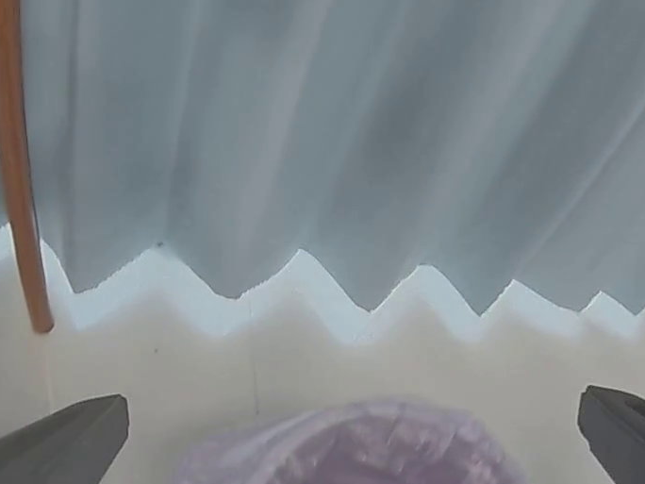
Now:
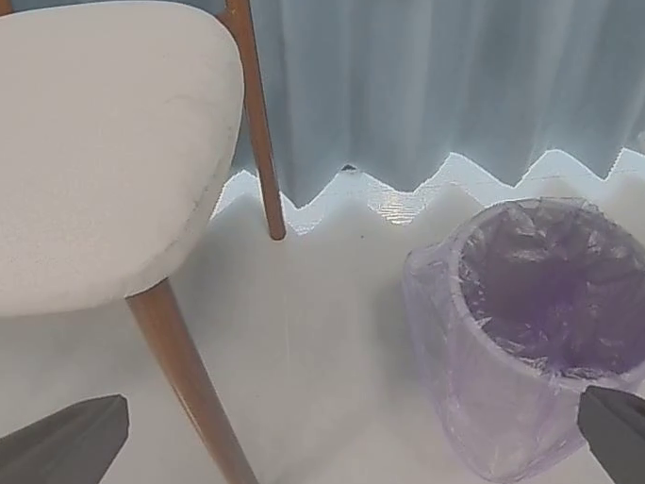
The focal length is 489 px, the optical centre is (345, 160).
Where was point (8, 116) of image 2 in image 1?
out of view
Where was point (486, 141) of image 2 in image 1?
[346, 250]
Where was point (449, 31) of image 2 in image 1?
[325, 104]
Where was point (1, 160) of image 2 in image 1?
out of view
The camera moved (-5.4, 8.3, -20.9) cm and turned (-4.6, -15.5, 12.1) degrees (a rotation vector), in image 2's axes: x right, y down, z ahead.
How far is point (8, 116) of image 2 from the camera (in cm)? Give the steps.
Same point in image 1: out of view, so can't triangulate
Estimated depth ≈ 34.6 cm
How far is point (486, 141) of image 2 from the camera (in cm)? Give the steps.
Same point in image 1: (346, 250)
Lens distortion: small
Without the rotation = (346, 250) rotated by (4.6, 15.5, -12.1) degrees = (496, 196)
Parallax in y = 196 - 141 = 55 px
Pixels from centre = 196 - 160 = 36 px
Depth = (focal length · move down - pixels from centre · move ahead) / parallax = (489 · 8.3 - 36 · (-20.9)) / 55 = (4058.7 - (-752.4)) / 55 = 4811.1 / 55 = 87.5 cm
